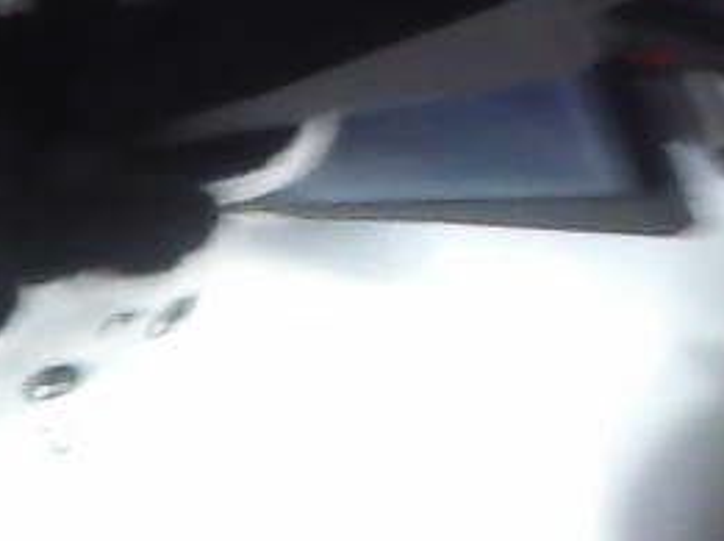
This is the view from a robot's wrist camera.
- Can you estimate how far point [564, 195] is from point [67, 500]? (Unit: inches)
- Around 3.9 in, point to point.
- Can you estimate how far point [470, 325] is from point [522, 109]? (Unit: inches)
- Around 2.8 in, point to point.
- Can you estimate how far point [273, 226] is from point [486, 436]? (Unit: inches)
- Around 2.4 in, point to point.
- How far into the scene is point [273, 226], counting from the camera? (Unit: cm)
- The camera is 24.1 cm from point [273, 226].
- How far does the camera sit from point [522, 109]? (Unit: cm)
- 19.5 cm, roughly.
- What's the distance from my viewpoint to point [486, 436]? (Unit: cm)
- It's about 25.5 cm away.
